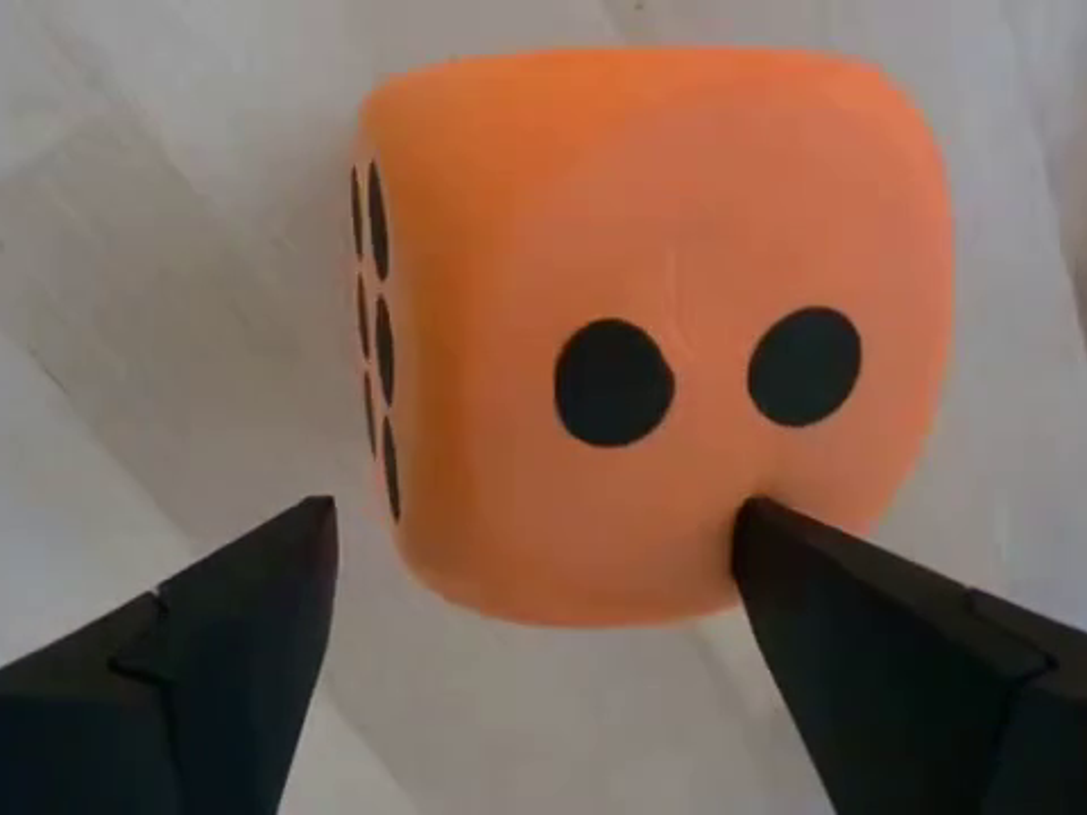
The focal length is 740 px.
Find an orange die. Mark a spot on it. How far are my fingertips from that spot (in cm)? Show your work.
Where the fingertips would meet: at (548, 534), depth ~ 10.9 cm
Orange die: at (660, 340), depth ~ 9.3 cm
Forward = object depth - fingertip depth = 9.3 - 10.9 = -1.6 cm
Right of the fingertips ~ 1.3 cm
Down from the fingertips ~ -2.7 cm
Straight-line distance = sqrt(forward**2 + right**2 + down**2) = sqrt((-1.6)**2 + 1.3**2 + (-2.7)**2) = 3.4 cm
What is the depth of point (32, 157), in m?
0.130
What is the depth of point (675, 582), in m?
0.107
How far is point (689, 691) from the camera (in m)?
0.203
